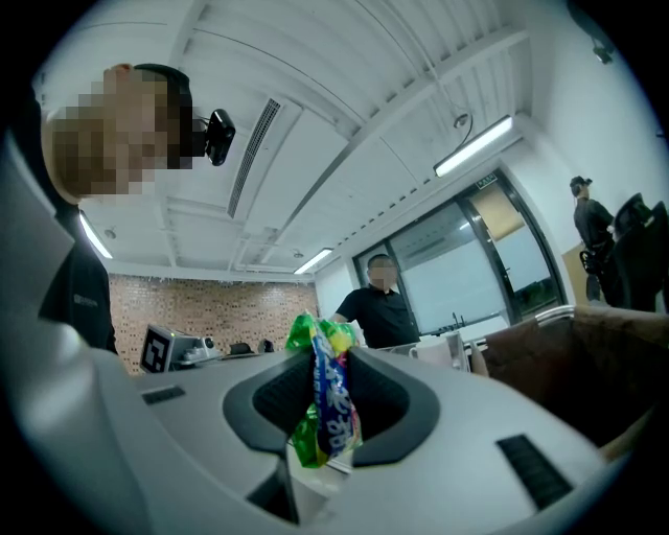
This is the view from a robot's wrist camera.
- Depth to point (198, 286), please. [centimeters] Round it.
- 274 centimeters or so.
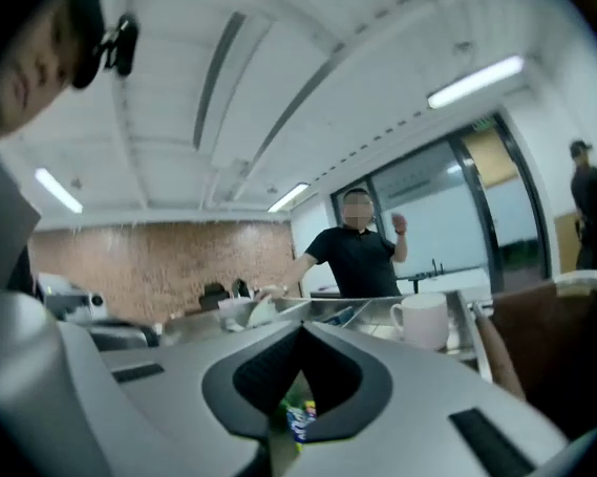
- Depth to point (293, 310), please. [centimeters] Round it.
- 46 centimeters or so.
